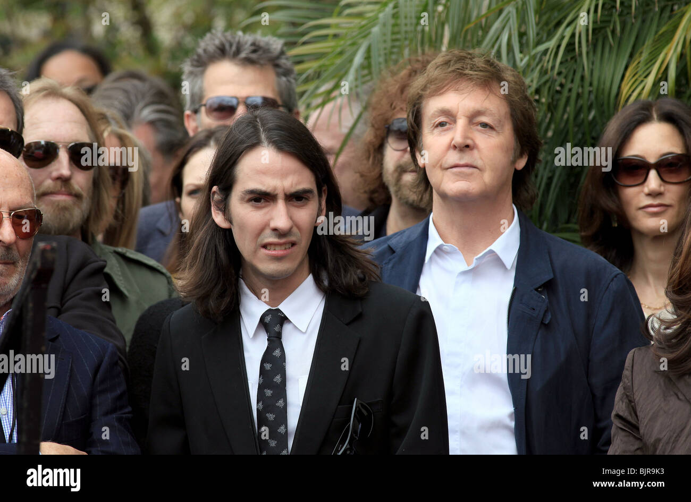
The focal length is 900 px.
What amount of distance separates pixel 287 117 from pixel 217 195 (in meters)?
0.39

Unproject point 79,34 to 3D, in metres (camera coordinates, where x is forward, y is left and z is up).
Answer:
(14.09, 4.18, 3.40)

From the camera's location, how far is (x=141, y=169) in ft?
17.0

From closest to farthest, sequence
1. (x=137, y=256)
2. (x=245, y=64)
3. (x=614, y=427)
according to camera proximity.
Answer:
1. (x=614, y=427)
2. (x=137, y=256)
3. (x=245, y=64)

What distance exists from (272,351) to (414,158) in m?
1.46

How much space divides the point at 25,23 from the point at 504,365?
13745 millimetres

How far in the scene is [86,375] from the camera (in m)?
3.08

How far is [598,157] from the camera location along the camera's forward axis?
4250mm

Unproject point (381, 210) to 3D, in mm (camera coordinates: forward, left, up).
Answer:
(4988, -203, 228)

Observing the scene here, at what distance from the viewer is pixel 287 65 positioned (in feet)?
18.1

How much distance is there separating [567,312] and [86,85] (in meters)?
5.61

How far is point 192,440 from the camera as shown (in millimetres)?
3066

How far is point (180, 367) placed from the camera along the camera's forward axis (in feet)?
10.4

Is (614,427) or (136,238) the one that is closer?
(614,427)

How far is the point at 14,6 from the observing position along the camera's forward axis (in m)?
14.3

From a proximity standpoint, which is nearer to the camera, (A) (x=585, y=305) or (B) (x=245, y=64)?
(A) (x=585, y=305)

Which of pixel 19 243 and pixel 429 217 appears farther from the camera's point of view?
pixel 429 217

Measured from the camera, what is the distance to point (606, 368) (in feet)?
11.1

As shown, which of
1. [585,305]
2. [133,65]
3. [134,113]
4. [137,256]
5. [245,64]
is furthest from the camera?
[133,65]

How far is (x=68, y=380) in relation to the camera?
10.00 feet

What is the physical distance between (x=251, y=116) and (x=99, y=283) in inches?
41.4

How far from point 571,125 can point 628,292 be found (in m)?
1.54

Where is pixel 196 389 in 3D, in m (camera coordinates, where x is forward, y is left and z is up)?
(3.10, 0.51, -0.48)
